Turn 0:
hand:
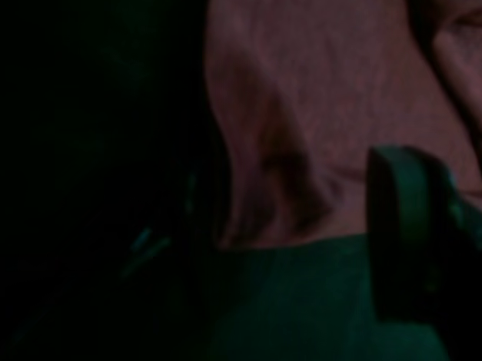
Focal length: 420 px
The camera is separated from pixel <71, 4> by 9.2 cm.
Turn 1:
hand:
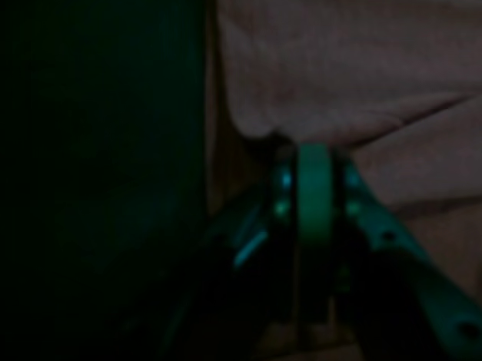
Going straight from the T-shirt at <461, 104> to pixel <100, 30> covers 18.4 cm.
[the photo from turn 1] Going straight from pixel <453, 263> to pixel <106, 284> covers 17.8 cm.
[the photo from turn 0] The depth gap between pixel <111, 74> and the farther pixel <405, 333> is 7.9 cm.
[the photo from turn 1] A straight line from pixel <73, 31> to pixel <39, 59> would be 1.7 cm long.
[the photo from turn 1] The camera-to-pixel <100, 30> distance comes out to 18.9 cm.
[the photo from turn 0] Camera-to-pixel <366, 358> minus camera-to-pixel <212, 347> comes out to 3.7 cm.
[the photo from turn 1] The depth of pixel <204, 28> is 19.6 cm.
